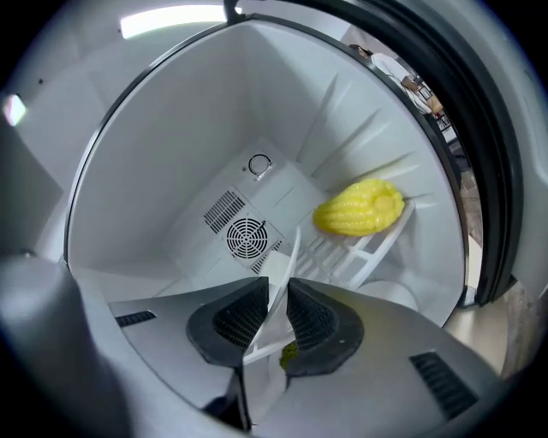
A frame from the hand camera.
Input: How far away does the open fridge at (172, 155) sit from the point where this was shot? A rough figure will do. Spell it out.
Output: Five inches
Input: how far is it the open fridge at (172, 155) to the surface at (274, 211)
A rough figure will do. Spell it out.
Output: Seven inches
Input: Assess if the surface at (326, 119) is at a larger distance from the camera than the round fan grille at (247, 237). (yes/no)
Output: No
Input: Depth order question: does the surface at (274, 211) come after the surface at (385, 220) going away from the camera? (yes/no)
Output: Yes
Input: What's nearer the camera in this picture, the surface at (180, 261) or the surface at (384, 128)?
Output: The surface at (384, 128)
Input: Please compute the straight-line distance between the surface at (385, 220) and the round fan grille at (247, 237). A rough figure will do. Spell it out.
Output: Nine inches
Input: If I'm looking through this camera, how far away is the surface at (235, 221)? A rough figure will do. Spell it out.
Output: Ten inches
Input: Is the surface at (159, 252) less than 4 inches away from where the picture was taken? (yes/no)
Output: No
